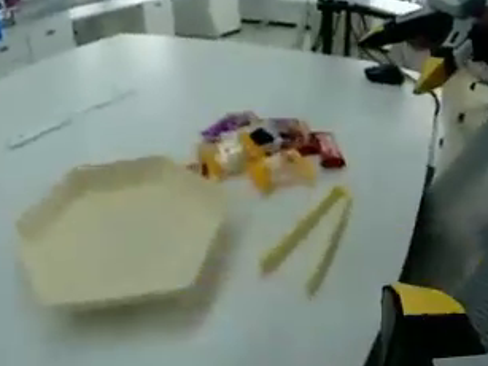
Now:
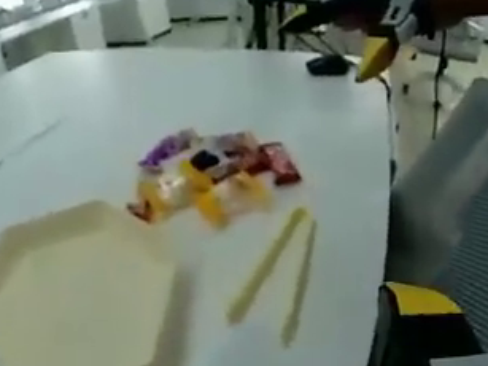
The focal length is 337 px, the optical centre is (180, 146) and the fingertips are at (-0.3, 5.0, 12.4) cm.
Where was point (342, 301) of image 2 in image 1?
[365, 268]
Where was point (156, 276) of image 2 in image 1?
[204, 222]
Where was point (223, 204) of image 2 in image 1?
[272, 174]
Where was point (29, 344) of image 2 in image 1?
[76, 267]
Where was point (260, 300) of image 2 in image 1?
[293, 257]
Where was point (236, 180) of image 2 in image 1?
[287, 155]
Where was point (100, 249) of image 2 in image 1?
[156, 197]
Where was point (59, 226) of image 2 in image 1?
[122, 174]
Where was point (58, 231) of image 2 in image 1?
[119, 178]
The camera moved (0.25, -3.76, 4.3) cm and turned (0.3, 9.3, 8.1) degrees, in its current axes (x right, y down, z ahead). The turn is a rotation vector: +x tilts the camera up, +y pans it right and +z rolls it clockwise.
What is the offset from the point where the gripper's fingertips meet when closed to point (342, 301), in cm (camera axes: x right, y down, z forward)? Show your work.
Same point in image 1: (365, 268)
Lens distortion: too large to triangulate
Estimated depth ≈ 23.5 cm
Right of the camera ≈ 13.5 cm
Down from the camera ≈ 12.9 cm
From the fingertips = (right, down, depth) - fingertips = (13.5, 12.9, 23.5) - (-0.3, 5.0, 12.4) = (13.8, 7.9, 11.1) cm
Would the fingertips close on that exact spot? no
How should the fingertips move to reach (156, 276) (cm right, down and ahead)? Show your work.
Same point in image 1: (204, 222)
Lens distortion: too large to triangulate
Estimated depth ≈ 28.7 cm
Right of the camera ≈ -2.2 cm
Down from the camera ≈ 11.7 cm
From the fingertips = (right, down, depth) - fingertips = (-2.2, 11.7, 28.7) - (-0.3, 5.0, 12.4) = (-1.9, 6.7, 16.3) cm
Would the fingertips close on that exact spot? no
